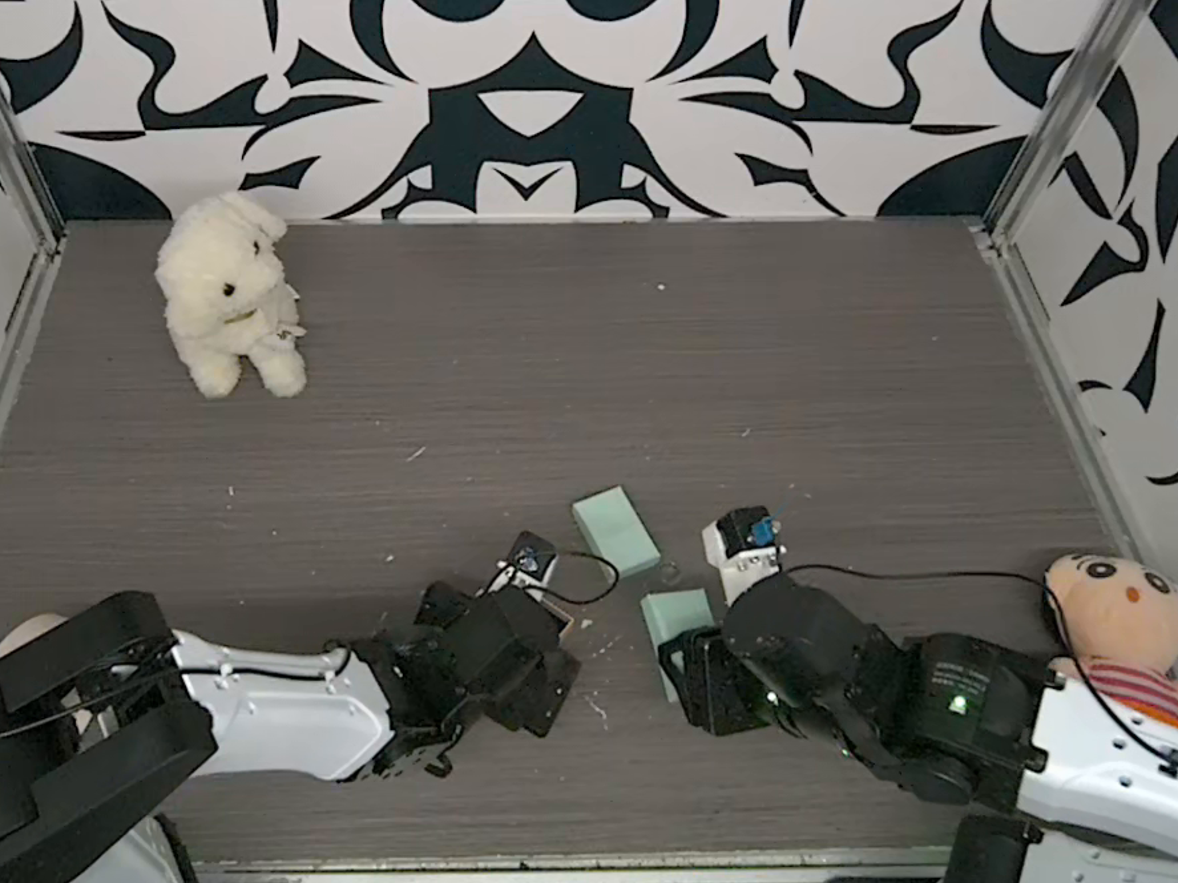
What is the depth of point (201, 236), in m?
0.94
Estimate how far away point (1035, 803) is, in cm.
51.9
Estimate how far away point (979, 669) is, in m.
0.55
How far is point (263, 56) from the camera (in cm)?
108.7
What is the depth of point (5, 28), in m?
1.06
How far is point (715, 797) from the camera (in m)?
0.82
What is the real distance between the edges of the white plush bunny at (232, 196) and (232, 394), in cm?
22.3
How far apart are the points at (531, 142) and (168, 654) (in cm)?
80.9
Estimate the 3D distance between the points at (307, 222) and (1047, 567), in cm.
87.7
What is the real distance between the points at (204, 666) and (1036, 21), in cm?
103.5
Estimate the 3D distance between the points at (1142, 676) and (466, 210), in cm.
83.4
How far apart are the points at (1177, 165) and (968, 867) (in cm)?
68.6
